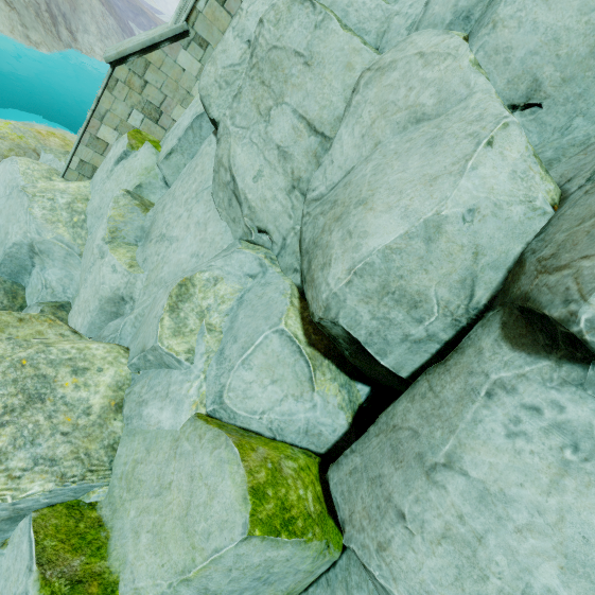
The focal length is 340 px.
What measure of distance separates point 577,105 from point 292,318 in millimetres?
2717

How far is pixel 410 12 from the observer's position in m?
3.30

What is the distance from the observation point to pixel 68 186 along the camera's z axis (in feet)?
27.4

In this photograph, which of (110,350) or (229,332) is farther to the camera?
(110,350)

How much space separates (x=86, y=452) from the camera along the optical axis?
3230 mm

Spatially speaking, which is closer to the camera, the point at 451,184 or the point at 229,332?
the point at 451,184

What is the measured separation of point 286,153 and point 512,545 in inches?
155

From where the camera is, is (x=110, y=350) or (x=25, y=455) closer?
(x=25, y=455)

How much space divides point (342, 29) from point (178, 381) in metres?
3.91

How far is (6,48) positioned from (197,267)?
33.3 meters

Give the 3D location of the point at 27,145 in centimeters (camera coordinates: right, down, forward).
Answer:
(-1407, -785, 1777)

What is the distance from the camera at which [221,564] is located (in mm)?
2481

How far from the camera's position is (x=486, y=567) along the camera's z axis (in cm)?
156

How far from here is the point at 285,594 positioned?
2957 mm

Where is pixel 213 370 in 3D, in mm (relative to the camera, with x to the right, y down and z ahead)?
(-863, 758, 3464)

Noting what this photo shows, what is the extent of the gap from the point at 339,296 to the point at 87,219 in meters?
8.18

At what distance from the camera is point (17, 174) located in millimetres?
9163

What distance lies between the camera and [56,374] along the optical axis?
348cm

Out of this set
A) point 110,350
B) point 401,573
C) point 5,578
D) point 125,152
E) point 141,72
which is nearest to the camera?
point 401,573

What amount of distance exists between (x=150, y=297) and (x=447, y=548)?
4109 millimetres

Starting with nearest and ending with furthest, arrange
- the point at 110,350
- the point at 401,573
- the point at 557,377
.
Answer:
1. the point at 557,377
2. the point at 401,573
3. the point at 110,350

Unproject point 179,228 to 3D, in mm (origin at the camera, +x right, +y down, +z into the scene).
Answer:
(-1908, -1106, 5512)

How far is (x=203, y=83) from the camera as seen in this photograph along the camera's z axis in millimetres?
5367
